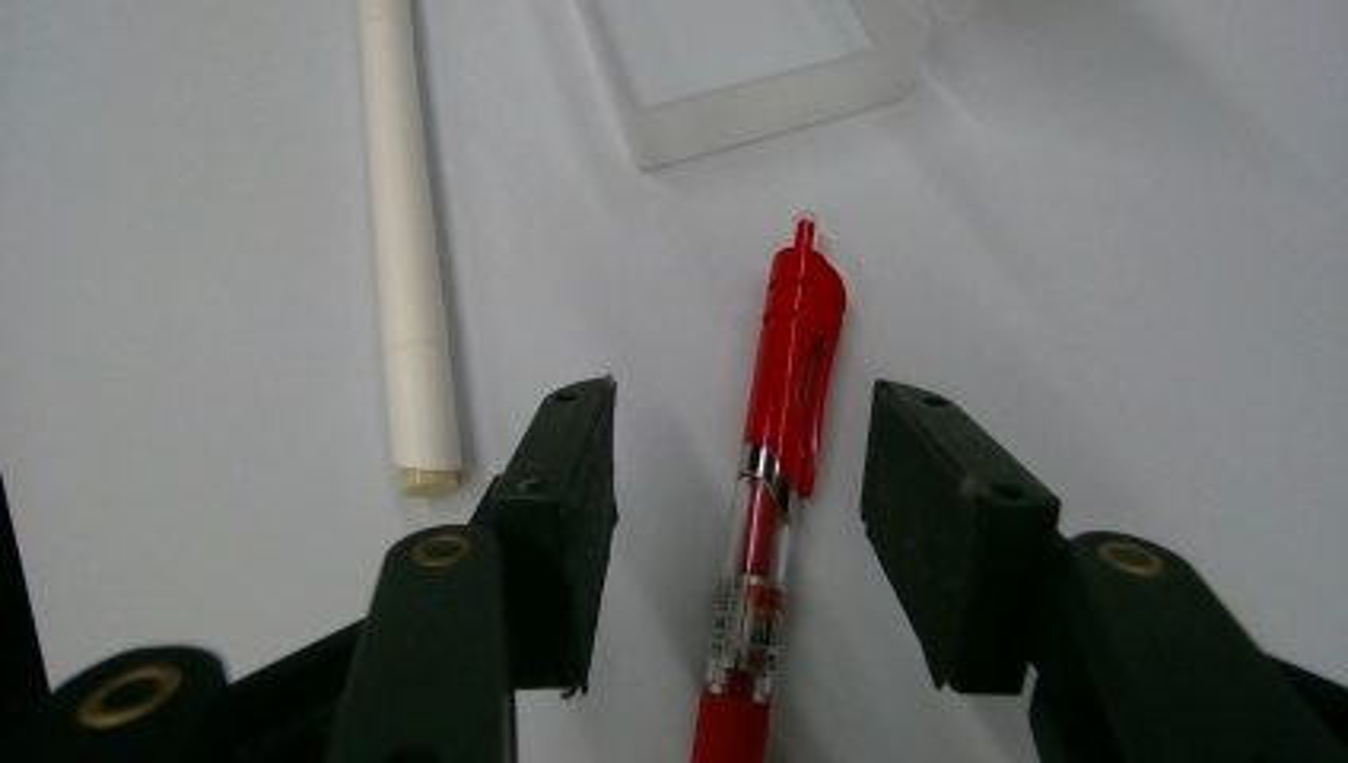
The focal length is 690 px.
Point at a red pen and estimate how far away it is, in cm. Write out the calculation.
Location: (805, 294)
Edge pixels: (737, 487), (803, 498)
Size in pixels = sqrt((803 - 737)^2 + (498 - 487)^2) = 67 px
Real size: about 1.3 cm
Depth = focal length * real size / size in pixels = 690 * 1.3 / 67 = 13.4 cm
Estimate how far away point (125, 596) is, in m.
0.133
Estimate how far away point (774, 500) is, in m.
0.126
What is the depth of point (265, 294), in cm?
15.6
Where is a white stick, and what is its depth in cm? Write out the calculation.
Location: (418, 376)
Edge pixels: (376, 250), (433, 244)
Size in pixels = sqrt((433 - 376)^2 + (250 - 244)^2) = 57 px
Real size: about 1.2 cm
Depth = focal length * real size / size in pixels = 690 * 1.2 / 57 = 14.5 cm
